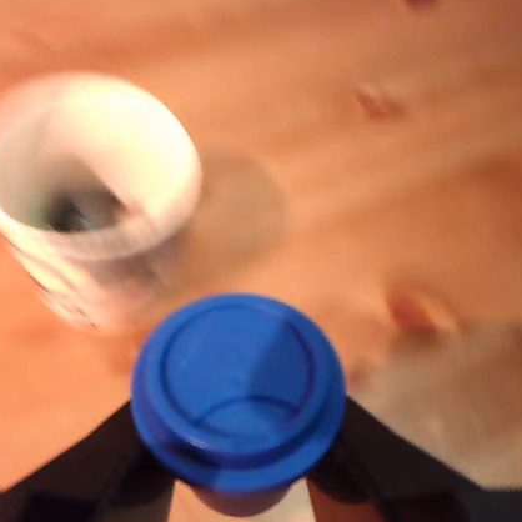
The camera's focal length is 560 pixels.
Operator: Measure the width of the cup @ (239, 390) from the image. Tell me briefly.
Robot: The cup @ (239, 390) measures 3.4 centimetres across.
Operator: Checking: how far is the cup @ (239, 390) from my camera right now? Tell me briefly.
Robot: The distance from the camera to the cup @ (239, 390) is 9.1 centimetres.
